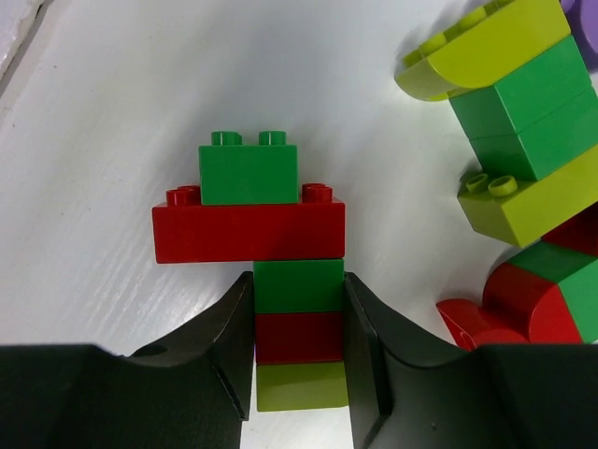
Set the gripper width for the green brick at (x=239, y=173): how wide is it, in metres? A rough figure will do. I'd put it at 0.02 metres.
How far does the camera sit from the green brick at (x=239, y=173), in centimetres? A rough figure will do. I'd estimate 12 centimetres.
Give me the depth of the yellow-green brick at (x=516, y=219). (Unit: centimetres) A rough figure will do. I'd estimate 13 centimetres.
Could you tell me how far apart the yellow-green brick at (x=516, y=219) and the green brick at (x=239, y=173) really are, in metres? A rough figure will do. ~0.10 metres
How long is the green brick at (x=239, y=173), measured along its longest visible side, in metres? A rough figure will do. About 0.03 metres.
